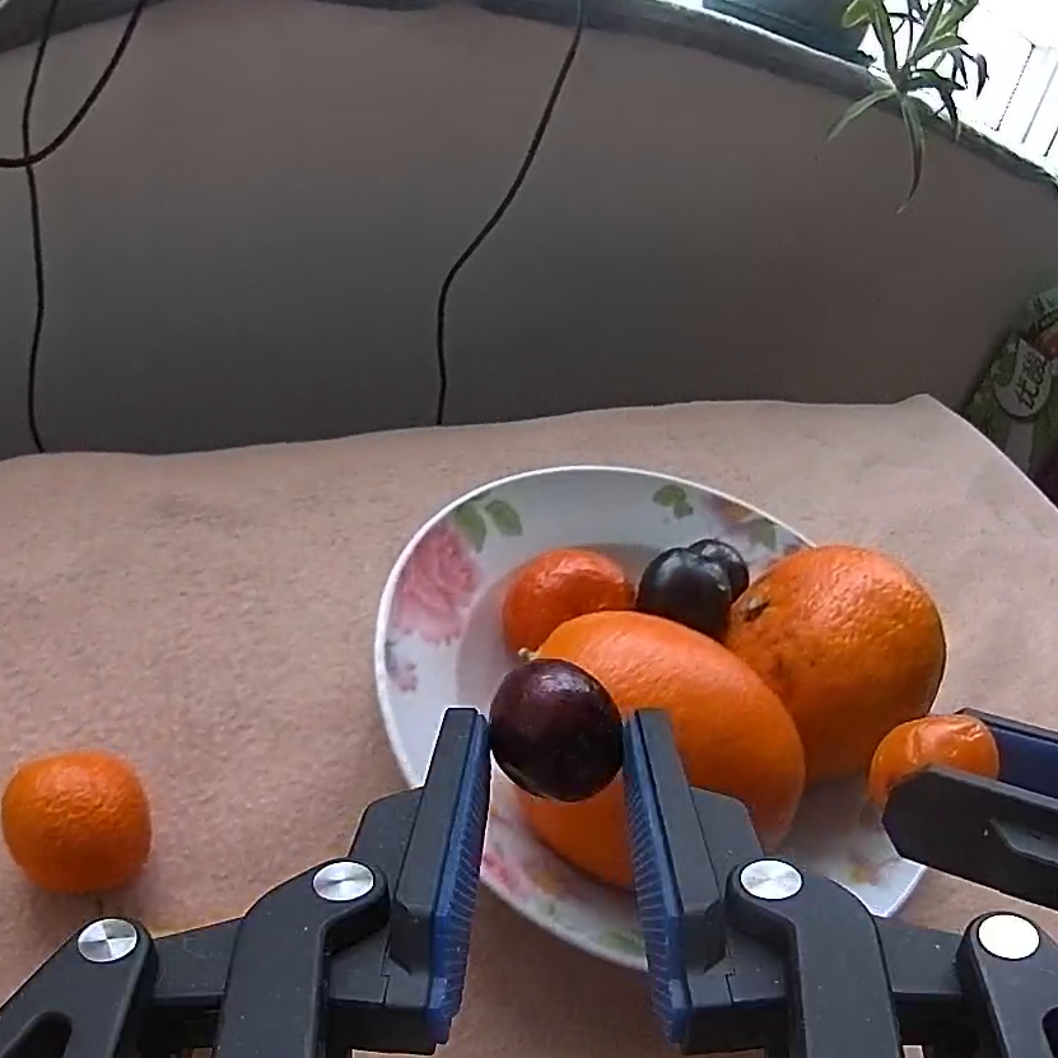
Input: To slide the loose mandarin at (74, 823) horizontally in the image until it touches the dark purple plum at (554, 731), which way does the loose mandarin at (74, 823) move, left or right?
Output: right
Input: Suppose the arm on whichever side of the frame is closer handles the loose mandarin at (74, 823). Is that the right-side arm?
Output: no
